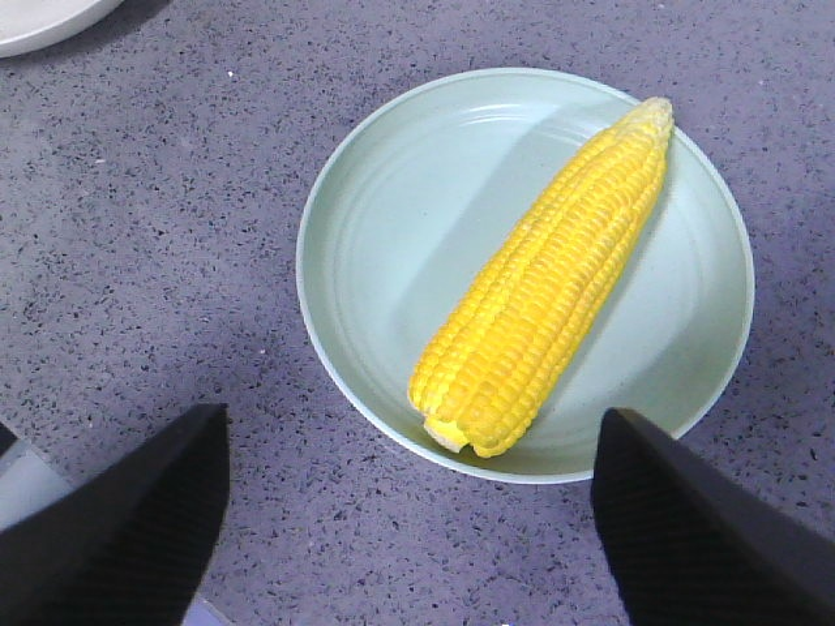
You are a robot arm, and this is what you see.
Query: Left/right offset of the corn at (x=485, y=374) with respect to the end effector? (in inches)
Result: From here, 1.0 in to the right.
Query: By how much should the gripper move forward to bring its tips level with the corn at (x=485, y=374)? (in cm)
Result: It's 11.2 cm.
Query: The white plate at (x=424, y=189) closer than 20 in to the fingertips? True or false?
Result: true
